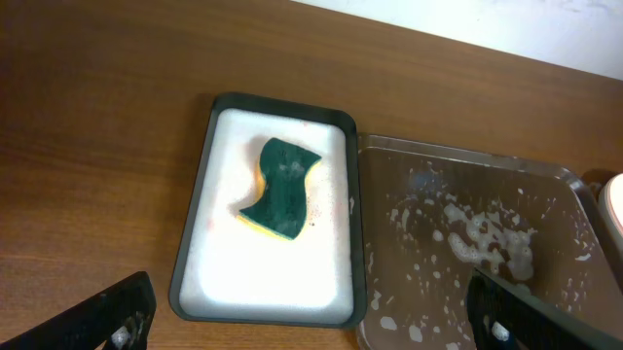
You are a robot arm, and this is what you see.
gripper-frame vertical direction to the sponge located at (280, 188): down
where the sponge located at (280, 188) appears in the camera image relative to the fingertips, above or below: above
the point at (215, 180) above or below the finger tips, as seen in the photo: above
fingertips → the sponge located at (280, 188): 26.7 centimetres
